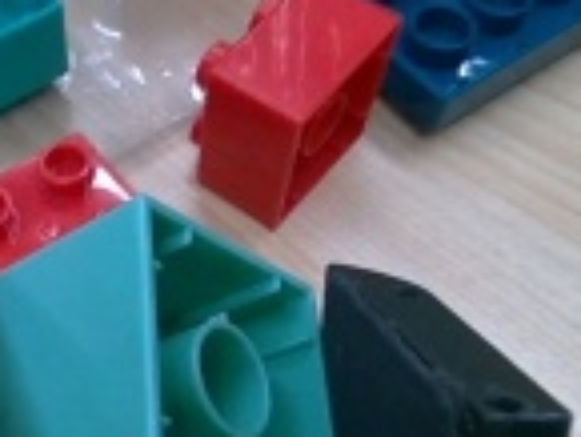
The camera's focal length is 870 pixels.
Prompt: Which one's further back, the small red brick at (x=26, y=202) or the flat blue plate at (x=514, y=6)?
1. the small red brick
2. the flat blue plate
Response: 2

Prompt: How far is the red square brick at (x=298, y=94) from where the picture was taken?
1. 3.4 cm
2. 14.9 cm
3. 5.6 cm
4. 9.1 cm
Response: 2

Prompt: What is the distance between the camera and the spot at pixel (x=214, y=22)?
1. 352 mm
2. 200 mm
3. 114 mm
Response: 2

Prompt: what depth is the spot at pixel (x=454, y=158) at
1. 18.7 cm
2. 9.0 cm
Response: 1

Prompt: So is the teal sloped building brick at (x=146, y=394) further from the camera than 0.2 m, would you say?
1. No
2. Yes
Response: 1

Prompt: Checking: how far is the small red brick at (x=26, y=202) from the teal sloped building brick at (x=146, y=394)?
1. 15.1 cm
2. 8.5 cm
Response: 2

